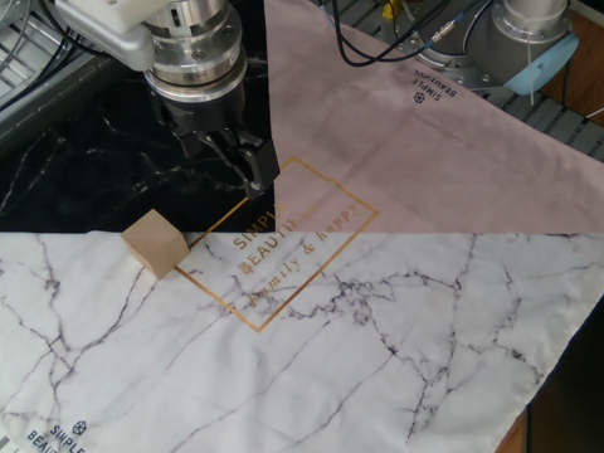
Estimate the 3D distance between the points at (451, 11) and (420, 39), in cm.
10.1
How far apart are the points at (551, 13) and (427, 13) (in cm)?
23.0
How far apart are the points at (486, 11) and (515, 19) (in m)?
0.083
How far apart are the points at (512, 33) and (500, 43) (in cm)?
3.1
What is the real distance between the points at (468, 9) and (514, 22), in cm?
10.3
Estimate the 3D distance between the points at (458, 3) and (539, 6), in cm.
15.5
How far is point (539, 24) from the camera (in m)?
0.803
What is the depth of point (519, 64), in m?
0.864
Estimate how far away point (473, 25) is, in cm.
89.7
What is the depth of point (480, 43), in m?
0.899
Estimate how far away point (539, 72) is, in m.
0.851
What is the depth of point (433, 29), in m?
0.963
